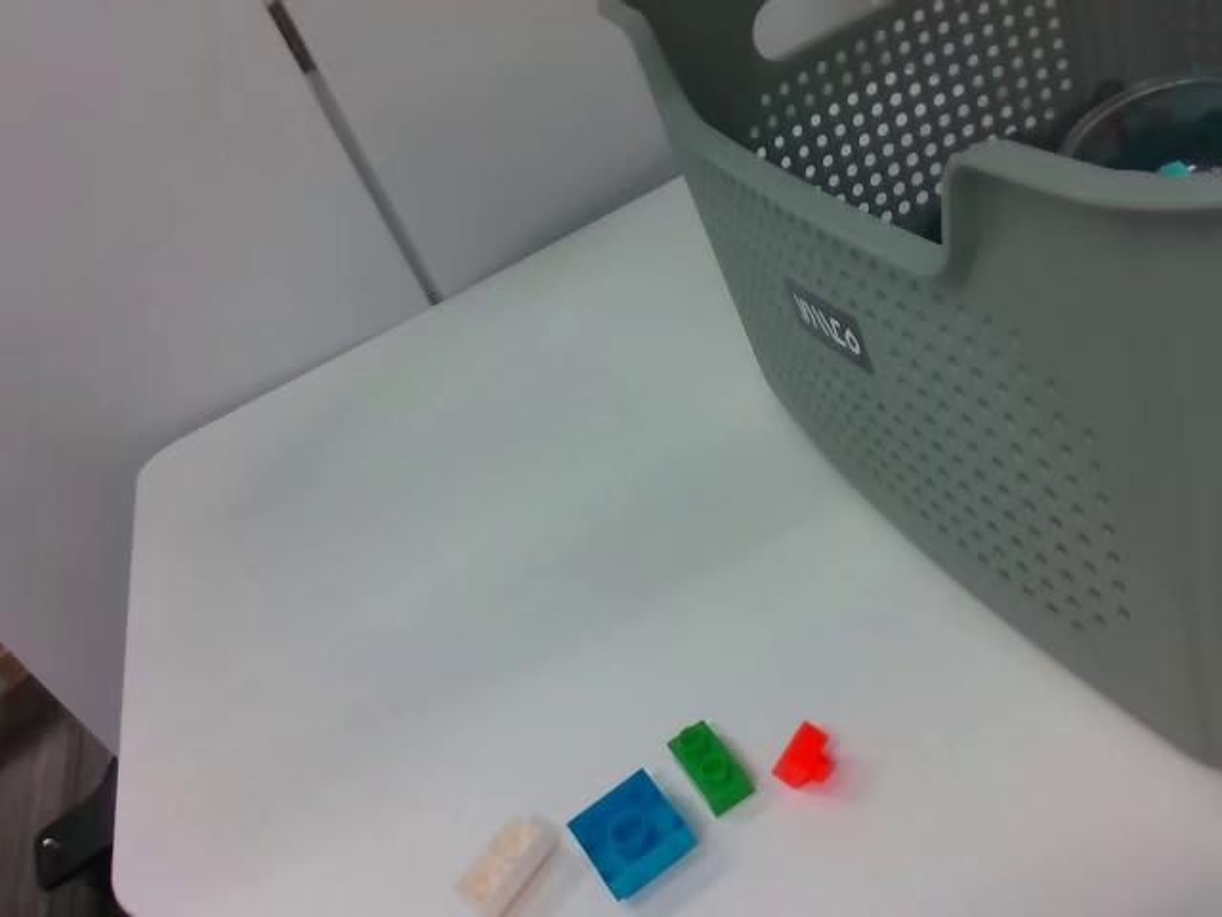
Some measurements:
Width-wise, the green block near (711,767) comes in at 1.6 cm.
The true width of the blue block near (632,831) is 3.2 cm.
The red block near (804,757) is approximately 1.6 cm in width.
The red block near (804,757) and the blue block near (632,831) sit about 6.1 cm from each other.
Between the green block near (711,767) and the grey-green storage bin, the one closer to the camera is the grey-green storage bin.
